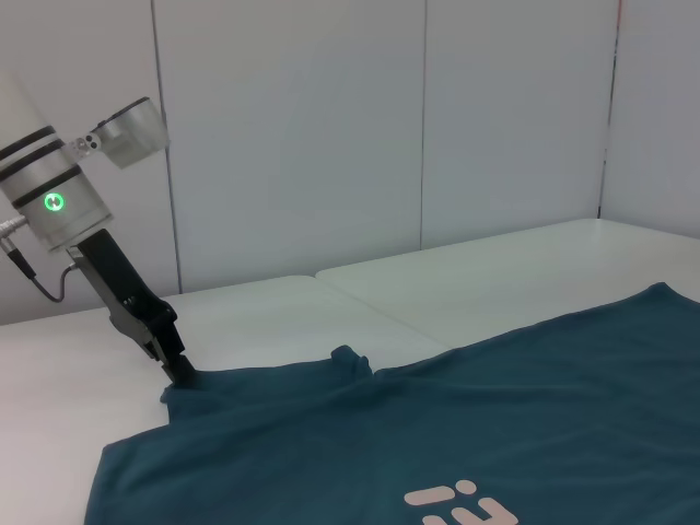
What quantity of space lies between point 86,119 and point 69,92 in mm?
34

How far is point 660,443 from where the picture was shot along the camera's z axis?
0.495 metres

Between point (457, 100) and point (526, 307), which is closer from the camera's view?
point (526, 307)

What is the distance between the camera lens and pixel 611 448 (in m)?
0.489

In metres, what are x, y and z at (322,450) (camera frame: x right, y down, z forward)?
(-0.026, 0.137, 0.491)

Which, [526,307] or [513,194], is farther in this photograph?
[513,194]

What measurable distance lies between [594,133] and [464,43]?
0.328 metres

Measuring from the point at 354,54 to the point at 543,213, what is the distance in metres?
0.463

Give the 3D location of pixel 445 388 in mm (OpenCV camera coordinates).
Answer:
(77, 108, 578)

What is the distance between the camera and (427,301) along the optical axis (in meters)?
0.819

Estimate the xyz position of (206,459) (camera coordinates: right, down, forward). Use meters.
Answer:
(-0.109, 0.141, 0.481)

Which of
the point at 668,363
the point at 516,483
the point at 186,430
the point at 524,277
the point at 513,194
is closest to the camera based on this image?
the point at 516,483

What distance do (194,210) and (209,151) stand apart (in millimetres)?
78

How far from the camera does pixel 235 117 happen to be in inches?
33.28

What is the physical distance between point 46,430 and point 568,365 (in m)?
0.457

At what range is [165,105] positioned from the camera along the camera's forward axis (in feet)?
2.624

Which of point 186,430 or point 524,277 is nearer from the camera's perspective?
point 186,430

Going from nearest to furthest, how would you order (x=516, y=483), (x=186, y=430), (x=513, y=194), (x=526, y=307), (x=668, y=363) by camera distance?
1. (x=516, y=483)
2. (x=186, y=430)
3. (x=668, y=363)
4. (x=526, y=307)
5. (x=513, y=194)

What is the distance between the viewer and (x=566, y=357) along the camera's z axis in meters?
0.642

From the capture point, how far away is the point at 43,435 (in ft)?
1.735

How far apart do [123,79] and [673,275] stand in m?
0.742

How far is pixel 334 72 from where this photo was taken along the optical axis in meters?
0.892

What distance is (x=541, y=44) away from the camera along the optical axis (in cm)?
104.6
